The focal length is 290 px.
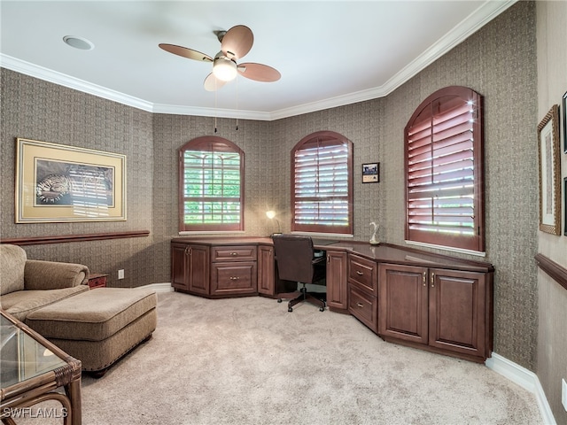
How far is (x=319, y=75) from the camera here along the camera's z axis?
3.45m

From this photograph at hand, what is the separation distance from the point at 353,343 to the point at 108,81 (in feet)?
13.4

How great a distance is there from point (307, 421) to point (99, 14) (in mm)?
3295

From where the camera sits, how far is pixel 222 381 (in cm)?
210

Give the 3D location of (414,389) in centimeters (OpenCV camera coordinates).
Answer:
(90, 121, 202)

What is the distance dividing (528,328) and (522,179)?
3.46ft

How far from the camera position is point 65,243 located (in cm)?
353

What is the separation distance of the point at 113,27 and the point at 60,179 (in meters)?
1.95

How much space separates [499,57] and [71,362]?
3.31 meters

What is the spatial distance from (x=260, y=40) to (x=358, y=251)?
2326 millimetres

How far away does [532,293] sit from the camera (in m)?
2.04

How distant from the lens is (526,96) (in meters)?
2.07

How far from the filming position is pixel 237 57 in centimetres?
239

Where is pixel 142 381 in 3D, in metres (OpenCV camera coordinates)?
(-1.01, 1.21, 2.10)

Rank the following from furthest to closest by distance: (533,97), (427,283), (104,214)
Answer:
(104,214), (427,283), (533,97)

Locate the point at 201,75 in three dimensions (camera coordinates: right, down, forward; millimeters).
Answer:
(-965, -1611, 3461)

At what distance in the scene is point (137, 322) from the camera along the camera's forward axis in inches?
99.1

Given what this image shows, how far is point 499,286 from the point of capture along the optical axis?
2.24 metres

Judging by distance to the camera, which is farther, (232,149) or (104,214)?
(232,149)

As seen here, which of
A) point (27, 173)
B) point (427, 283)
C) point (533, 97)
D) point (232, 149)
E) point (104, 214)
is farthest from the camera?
point (232, 149)

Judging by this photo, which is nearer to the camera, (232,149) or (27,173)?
(27,173)

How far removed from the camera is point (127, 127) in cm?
416

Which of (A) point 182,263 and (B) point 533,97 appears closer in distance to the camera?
(B) point 533,97
